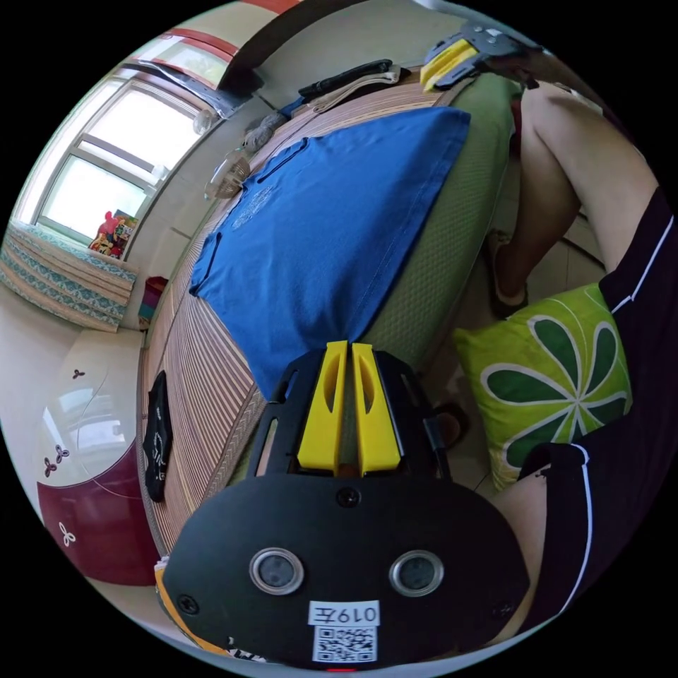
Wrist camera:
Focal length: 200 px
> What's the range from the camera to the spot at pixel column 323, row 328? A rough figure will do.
~26 cm.
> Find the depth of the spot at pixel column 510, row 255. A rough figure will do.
~50 cm.
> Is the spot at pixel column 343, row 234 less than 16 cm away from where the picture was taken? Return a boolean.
False
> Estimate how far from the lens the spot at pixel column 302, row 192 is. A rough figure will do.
~37 cm.
